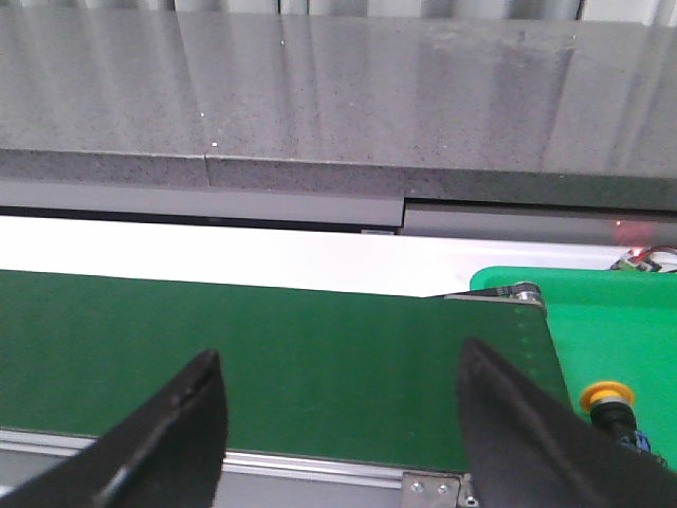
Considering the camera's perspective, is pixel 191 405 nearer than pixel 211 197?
Yes

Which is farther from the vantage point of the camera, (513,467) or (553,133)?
(553,133)

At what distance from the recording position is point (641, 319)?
490mm

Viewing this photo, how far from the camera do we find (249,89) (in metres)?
0.713

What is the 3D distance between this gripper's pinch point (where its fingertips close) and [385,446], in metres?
0.223

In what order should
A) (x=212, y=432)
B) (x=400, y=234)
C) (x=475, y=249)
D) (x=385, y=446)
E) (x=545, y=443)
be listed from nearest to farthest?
(x=545, y=443) → (x=212, y=432) → (x=385, y=446) → (x=475, y=249) → (x=400, y=234)

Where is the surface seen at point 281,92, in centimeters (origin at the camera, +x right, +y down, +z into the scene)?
(-7.2, -20.2, 70.7)

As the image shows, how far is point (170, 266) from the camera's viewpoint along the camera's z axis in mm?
558

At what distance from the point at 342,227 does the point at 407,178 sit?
109 mm

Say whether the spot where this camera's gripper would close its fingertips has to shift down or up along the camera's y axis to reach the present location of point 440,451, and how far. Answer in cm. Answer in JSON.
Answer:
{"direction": "down", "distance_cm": 9.4}

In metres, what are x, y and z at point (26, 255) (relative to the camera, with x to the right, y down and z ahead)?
(-0.335, 0.015, 0.571)

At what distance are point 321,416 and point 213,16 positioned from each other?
890 millimetres

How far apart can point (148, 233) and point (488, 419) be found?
563mm

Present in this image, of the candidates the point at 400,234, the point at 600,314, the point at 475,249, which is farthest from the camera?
the point at 400,234

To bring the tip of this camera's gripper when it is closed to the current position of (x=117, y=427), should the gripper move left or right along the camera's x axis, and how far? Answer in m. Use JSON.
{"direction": "left", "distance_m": 0.037}

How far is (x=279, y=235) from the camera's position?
1.983 ft

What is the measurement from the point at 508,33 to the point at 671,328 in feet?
2.075

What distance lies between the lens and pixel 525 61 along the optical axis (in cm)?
80.9

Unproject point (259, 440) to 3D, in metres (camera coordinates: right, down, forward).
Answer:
(-0.046, 0.122, 0.322)

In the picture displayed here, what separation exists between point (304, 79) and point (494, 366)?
0.698 m

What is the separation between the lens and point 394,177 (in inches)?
21.82

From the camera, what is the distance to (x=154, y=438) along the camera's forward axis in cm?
7.8

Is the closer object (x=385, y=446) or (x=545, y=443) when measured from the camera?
(x=545, y=443)

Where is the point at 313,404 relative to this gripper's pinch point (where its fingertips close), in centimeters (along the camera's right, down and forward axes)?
(-1.7, 7.5, 22.5)

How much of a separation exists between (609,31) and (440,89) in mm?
449

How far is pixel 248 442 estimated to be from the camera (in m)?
0.321

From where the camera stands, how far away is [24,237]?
59.6cm
